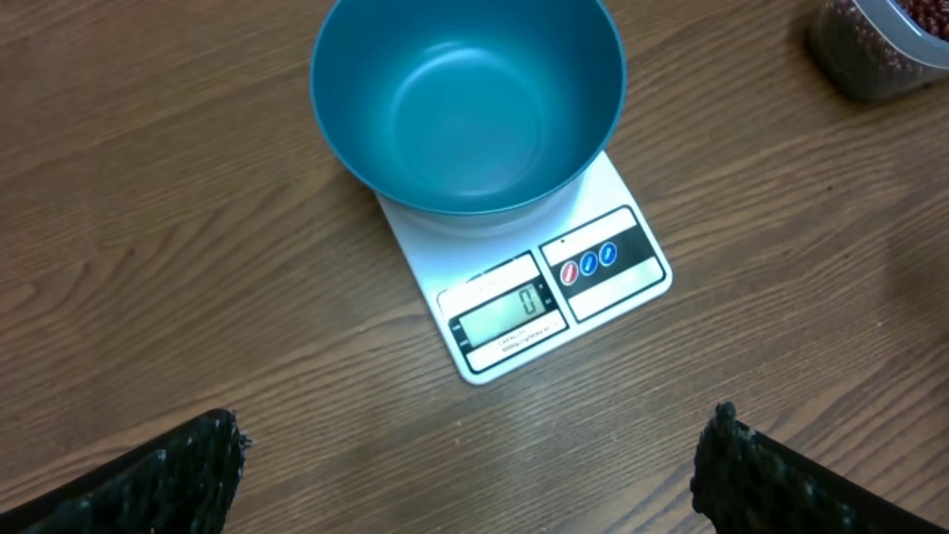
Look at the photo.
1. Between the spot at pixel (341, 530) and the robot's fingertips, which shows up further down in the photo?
the spot at pixel (341, 530)
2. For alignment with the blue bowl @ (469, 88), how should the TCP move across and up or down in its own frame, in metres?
left: 0.005 and up: 0.038
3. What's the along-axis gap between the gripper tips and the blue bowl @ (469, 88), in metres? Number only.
0.271
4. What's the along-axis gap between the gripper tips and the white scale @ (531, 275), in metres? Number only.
0.206
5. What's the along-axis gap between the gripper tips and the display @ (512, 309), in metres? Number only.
0.193
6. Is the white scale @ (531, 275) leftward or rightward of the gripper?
right
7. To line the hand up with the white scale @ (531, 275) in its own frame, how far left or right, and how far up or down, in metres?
right: 0.036 and down: 0.069
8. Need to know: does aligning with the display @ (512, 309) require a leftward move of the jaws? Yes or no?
no
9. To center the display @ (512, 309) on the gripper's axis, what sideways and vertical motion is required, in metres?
right: 0.023 and down: 0.086
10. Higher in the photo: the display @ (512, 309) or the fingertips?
the display @ (512, 309)
